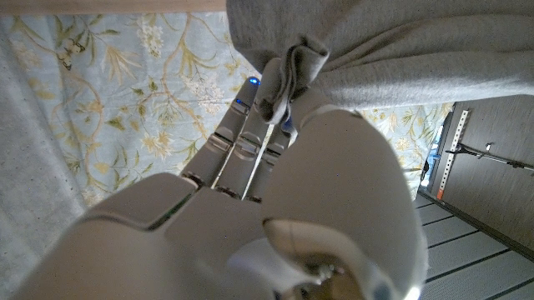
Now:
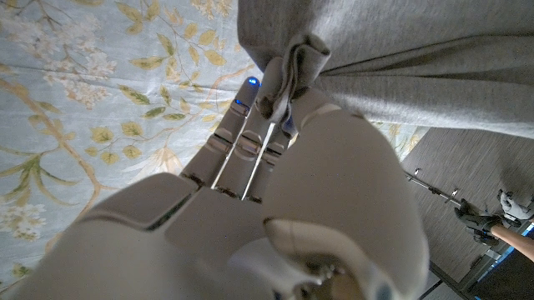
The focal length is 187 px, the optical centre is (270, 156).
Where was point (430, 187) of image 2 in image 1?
[509, 162]
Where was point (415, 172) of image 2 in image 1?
[487, 147]
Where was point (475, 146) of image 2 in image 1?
out of view
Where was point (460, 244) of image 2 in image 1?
out of view
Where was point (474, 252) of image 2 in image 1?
out of view
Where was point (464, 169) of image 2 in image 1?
out of view
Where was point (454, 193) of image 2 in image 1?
out of view
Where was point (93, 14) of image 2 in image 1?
[215, 72]
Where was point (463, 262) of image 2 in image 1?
out of view
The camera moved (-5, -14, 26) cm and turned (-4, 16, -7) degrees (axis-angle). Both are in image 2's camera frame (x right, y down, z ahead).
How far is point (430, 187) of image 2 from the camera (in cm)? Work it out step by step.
Same point in image 1: (509, 162)
Lens distortion: small
Corrected for the turn = (509, 162) rotated by (4, -16, 7) degrees = (404, 168)
Shift in x = 404 − 430 = -26 px
Pixels from centre = 404 − 270 = 134 px
Depth = (focal length × move right − pixels from centre × move ahead) ÷ shift = (187 × (-5) − 134 × 26) ÷ (-26) = (-935 − 3484) ÷ (-26) = -4419 ÷ (-26) = 170.0 cm
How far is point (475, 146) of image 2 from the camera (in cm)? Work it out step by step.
Same point in image 1: out of view, so can't triangulate
Estimated depth ≈ 145.6 cm
